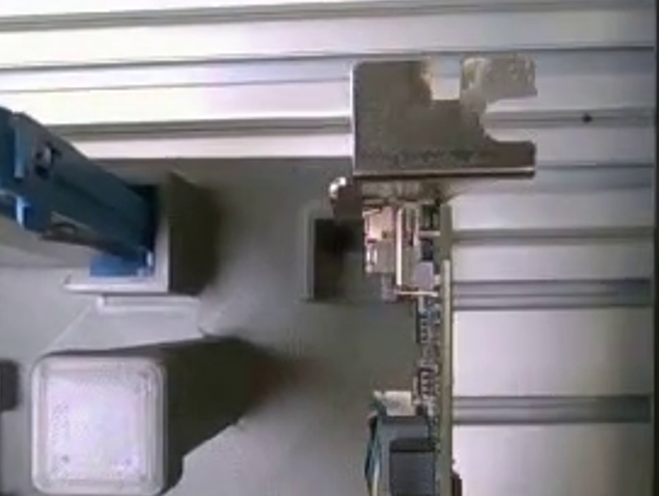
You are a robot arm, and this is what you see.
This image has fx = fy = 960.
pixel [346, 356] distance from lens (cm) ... 32.6
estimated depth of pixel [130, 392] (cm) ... 18.8
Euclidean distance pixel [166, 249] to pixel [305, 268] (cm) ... 4.3
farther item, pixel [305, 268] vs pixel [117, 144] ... pixel [117, 144]
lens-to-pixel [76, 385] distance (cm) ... 18.9
